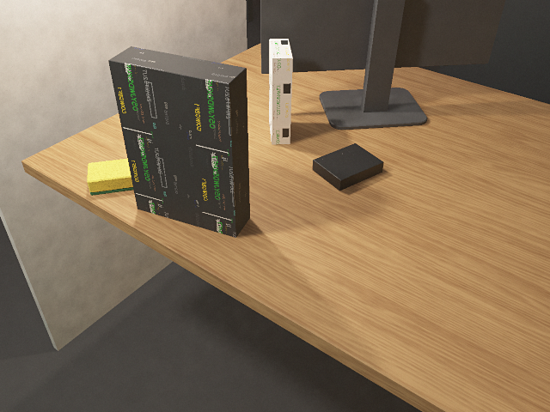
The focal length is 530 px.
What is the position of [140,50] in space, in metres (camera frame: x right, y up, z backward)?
(-0.199, 0.231, -0.785)

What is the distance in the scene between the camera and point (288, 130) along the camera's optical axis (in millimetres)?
1078

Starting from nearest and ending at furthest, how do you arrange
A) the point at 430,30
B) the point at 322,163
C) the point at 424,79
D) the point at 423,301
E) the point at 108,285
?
the point at 423,301
the point at 322,163
the point at 430,30
the point at 424,79
the point at 108,285

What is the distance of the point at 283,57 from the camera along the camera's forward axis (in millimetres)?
982

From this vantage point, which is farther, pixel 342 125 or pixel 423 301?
pixel 342 125

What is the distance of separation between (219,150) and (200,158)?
0.131 ft

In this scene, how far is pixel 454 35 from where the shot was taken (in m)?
1.129

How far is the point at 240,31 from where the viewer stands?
168.9 centimetres

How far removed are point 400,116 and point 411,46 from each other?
148 mm

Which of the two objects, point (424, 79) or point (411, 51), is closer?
point (411, 51)

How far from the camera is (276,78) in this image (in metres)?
1.006

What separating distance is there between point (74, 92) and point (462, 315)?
3.315ft

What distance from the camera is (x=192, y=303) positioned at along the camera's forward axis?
1.727 meters

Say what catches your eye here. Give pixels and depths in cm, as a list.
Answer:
- sponge (109, 177): 94.8 cm
- box (347, 166): 99.3 cm
- monitor (378, 48): 109.7 cm

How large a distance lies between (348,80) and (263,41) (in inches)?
13.02

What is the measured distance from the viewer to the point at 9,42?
1.102m

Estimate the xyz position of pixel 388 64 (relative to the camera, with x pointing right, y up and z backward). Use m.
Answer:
(0.239, 0.299, -1.122)

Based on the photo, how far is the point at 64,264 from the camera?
4.806 ft
